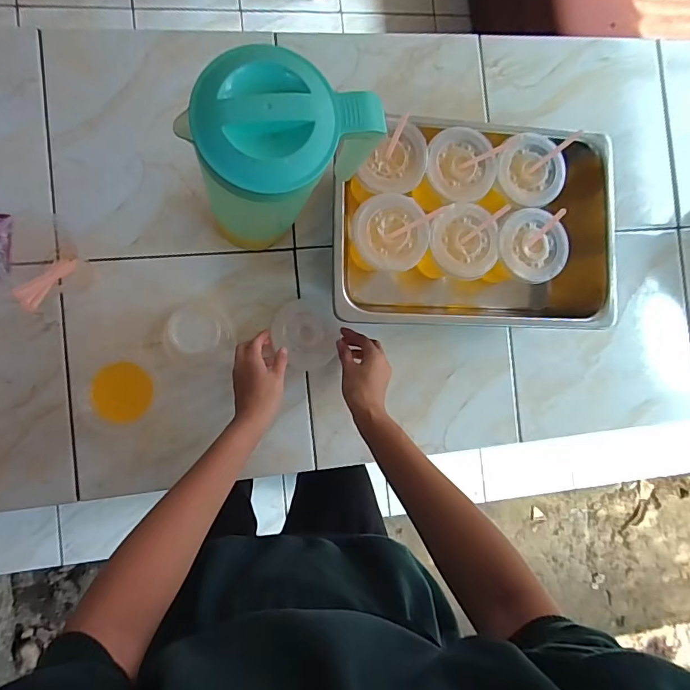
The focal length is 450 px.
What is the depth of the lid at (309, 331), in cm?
58.6
